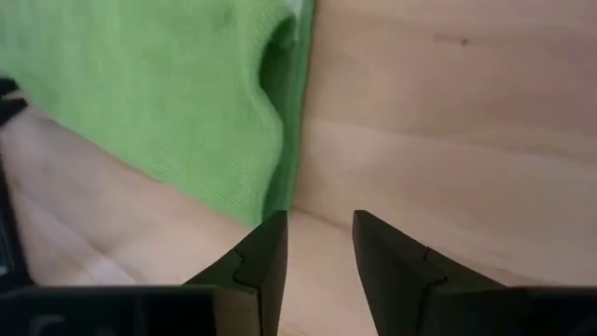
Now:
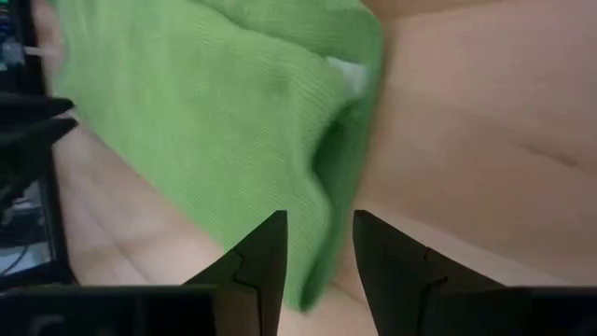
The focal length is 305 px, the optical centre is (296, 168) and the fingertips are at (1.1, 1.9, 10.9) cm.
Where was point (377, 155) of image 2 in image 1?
[319, 75]
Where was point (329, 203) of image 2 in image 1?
[280, 120]
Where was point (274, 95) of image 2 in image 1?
[222, 28]
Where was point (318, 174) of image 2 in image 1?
[266, 91]
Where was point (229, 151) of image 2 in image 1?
[187, 103]
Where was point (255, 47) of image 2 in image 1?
out of view
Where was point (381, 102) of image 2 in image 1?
[317, 24]
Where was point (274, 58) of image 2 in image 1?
out of view
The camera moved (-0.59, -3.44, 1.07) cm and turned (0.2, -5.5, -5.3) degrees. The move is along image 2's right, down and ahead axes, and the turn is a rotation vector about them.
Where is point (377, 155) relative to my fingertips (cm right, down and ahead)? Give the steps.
In image 1: (319, 75)
Lens distortion: small
With the camera's turn undone = (319, 75) rotated by (-0.2, 5.5, 5.3) degrees = (357, 79)
Shift in y = 79 - 155 = -76 px
Pixels from centre = 79 - 168 = -89 px
Depth = (focal length × move down - pixels from centre × move ahead) / shift = (305 × (-3.44) - (-89) × 1.07) / (-76) = (-1049.2 - (-95.23)) / (-76) = -953.97 / (-76) = 12.6 cm
Right of the camera = (x - centre x) × depth / focal length = (377 - 296) × 12.6 / 305 = 3.3 cm
Down from the camera = (y - centre y) × depth / focal length = (155 - 168) × 12.6 / 305 = -0.5 cm
Offset = (right, down, depth) - fingertips = (3.3, -0.5, 12.6) - (1.1, 1.9, 10.9) = (2.2, -2.4, 1.7) cm
Between the fingers? no
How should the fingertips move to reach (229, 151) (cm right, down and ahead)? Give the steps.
In image 1: (187, 103)
Lens distortion: small
With the camera's turn undone = (187, 103) rotated by (-0.2, 5.5, 5.3) degrees = (225, 98)
Shift in y = 98 - 151 = -53 px
Pixels from centre = 98 - 168 = -70 px
Depth = (focal length × move down - pixels from centre × move ahead) / shift = (305 × (-3.44) - (-70) × 1.07) / (-53) = (-1049.2 - (-74.9)) / (-53) = -974.3 / (-53) = 18.4 cm
Right of the camera = (x - centre x) × depth / focal length = (229 - 296) × 18.4 / 305 = -4.0 cm
Down from the camera = (y - centre y) × depth / focal length = (151 - 168) × 18.4 / 305 = -1.0 cm
Offset = (right, down, depth) - fingertips = (-4.0, -1.0, 18.4) - (1.1, 1.9, 10.9) = (-5.1, -2.9, 7.5) cm
Between the fingers? no
